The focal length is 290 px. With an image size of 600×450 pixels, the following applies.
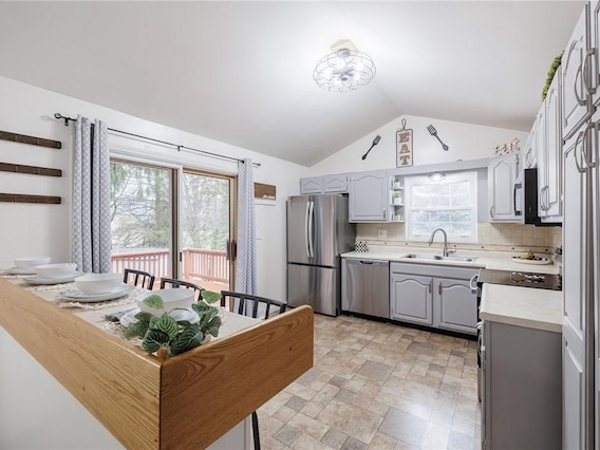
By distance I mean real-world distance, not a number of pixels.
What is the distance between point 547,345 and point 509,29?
6.11 feet

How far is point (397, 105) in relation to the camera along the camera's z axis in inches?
148

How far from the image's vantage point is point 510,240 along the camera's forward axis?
348 centimetres

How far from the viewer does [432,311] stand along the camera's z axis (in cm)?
337

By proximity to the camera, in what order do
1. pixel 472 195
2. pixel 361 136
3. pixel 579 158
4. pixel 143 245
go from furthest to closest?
pixel 361 136, pixel 472 195, pixel 143 245, pixel 579 158

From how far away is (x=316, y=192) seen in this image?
452 cm

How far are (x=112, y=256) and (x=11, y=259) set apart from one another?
72 cm

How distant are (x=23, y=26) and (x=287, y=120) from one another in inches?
90.4

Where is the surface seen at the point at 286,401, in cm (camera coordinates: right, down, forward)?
(-10, 132, 213)

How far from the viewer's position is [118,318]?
3.15ft

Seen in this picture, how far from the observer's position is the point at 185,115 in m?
2.77

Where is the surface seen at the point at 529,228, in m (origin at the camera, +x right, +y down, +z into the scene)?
(2.66, 0.04, 3.38)

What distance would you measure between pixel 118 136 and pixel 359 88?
96.5 inches

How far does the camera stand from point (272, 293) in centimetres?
417

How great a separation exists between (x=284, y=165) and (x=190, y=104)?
6.33ft

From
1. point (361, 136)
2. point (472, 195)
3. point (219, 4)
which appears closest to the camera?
point (219, 4)

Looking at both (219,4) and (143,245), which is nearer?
(219,4)

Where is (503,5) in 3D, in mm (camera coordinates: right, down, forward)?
(1157, -1250, 1661)

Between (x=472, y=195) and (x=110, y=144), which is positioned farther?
(x=472, y=195)

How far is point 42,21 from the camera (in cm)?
164

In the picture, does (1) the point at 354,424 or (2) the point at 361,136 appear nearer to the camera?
(1) the point at 354,424

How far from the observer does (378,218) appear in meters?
3.94

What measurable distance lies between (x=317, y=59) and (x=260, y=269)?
103 inches
